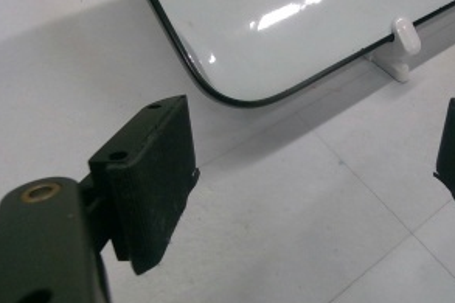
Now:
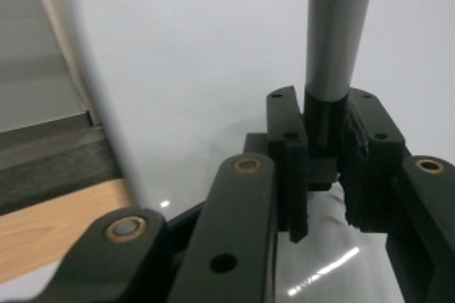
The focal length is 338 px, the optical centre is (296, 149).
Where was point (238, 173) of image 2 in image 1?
on the gripper
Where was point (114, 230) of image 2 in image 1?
on the gripper
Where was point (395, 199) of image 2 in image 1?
on the gripper
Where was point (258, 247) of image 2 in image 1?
on the gripper
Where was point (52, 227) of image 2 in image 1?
out of view
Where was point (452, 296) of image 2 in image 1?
on the gripper
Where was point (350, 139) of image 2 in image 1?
on the gripper
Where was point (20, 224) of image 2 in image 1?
out of view
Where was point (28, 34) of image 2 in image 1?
out of view
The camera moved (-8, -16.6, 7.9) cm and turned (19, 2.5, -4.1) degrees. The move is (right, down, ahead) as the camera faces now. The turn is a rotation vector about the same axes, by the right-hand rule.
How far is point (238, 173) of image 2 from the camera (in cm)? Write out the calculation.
In image 1: it moves with the camera, so can't triangulate
Depth: about 7.7 cm
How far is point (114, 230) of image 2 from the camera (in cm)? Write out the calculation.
In image 1: it moves with the camera, so can't triangulate
Depth: about 6.2 cm
